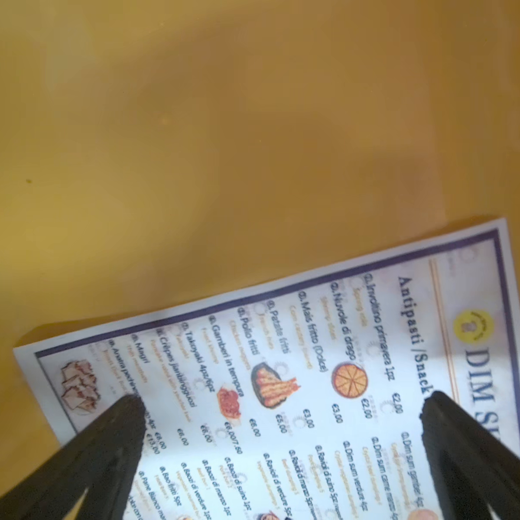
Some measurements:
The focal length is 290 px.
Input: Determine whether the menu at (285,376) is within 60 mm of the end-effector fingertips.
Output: yes
